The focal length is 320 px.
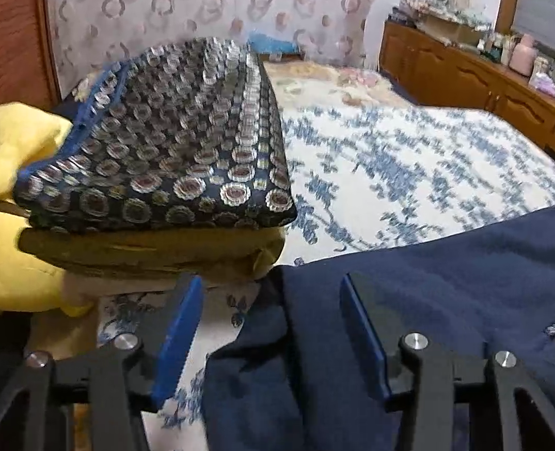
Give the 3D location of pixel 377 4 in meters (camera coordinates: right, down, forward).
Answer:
(0.738, -1.579, 1.814)

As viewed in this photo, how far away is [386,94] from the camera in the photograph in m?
1.287

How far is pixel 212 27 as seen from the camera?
1.696 meters

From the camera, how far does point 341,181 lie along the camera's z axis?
30.3cm

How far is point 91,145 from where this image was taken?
197mm

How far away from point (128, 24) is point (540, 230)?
213.6 centimetres

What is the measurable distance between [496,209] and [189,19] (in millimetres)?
1987

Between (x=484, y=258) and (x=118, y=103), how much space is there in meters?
0.356

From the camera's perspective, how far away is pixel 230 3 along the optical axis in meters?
1.621

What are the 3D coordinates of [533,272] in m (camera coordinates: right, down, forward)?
(0.230, 0.048, 0.216)

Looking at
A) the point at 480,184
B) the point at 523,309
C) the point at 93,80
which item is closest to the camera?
the point at 523,309

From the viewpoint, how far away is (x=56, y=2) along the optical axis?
122.3cm

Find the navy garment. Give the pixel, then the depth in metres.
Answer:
[457, 294], 0.206 metres

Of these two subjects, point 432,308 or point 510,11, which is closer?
point 432,308

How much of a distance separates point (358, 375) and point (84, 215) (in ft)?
0.562

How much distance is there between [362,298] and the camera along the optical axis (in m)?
0.094

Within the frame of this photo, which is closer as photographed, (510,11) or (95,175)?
(95,175)

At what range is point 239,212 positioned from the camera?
16.1 centimetres
